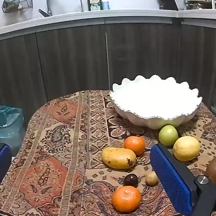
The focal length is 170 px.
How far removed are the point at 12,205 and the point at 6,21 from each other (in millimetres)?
1610

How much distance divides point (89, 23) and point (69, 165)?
75.5 cm

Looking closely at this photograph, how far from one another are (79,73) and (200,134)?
746 mm

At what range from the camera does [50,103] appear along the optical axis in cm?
58.6

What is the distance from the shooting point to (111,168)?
331mm

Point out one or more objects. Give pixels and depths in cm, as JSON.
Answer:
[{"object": "orange", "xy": [134, 145], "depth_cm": 34.4}, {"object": "yellow mango", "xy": [118, 158], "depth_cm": 31.6}, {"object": "dark plum", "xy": [130, 179], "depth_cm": 28.1}, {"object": "white scalloped bowl", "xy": [154, 102], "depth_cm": 56.4}, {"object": "small tan fruit", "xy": [151, 178], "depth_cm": 28.1}, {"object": "green apple", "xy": [167, 135], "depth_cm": 36.6}]

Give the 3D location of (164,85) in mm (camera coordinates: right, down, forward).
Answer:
(209, -77, 586)

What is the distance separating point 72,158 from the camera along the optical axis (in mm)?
354

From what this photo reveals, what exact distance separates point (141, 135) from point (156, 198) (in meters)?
0.187

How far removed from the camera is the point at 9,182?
275 millimetres

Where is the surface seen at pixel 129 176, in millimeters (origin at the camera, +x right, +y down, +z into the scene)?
(42, 123, 286)

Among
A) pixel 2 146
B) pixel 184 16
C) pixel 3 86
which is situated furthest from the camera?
pixel 3 86

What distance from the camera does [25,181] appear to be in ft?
0.935

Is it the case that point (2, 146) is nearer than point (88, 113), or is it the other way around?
point (2, 146)

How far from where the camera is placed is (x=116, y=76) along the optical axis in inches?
38.38

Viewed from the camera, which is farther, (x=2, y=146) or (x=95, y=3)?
(x=95, y=3)

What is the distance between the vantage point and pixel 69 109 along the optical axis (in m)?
0.551

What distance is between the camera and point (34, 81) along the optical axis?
963mm
